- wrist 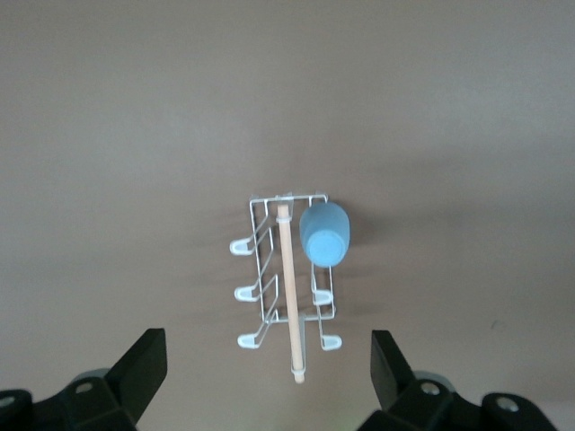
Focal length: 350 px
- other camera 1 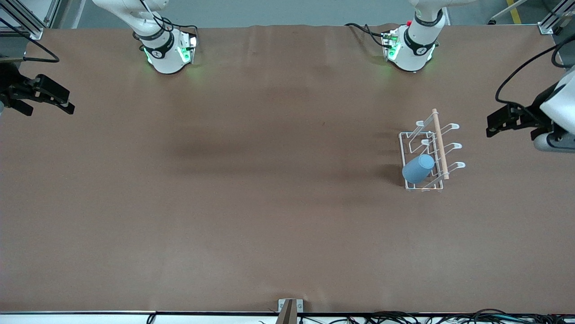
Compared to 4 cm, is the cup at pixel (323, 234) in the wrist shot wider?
yep

